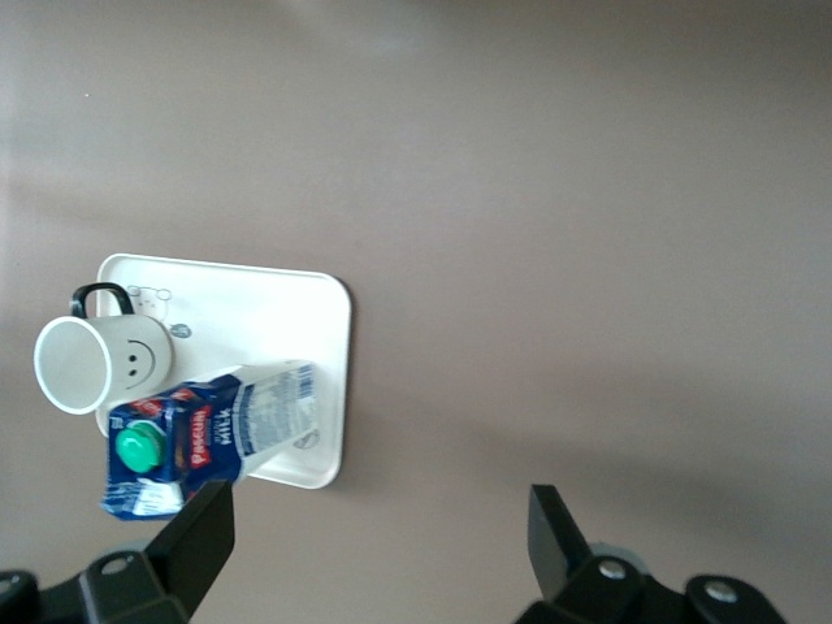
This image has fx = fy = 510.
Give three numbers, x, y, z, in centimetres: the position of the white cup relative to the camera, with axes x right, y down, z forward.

(-29.1, 5.5, 47.6)

